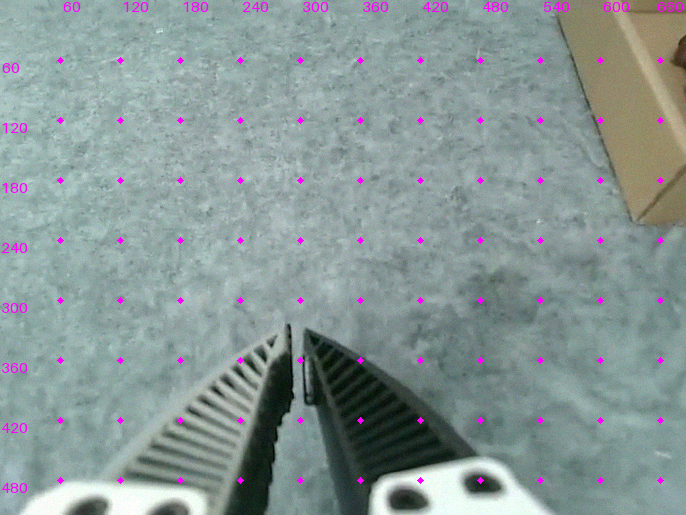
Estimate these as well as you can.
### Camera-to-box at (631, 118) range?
8.2 inches

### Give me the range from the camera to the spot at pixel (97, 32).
11.1 inches

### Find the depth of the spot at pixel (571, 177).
8.8 inches

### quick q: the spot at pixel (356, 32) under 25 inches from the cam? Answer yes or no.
Yes

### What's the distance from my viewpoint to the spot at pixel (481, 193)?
8.7 inches

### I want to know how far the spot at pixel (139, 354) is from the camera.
7.7 inches

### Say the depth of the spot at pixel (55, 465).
7.0 inches

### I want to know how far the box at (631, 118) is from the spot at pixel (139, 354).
9.0 inches

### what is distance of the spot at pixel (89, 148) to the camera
9.6 inches

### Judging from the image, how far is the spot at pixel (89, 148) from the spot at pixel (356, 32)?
6.1 inches

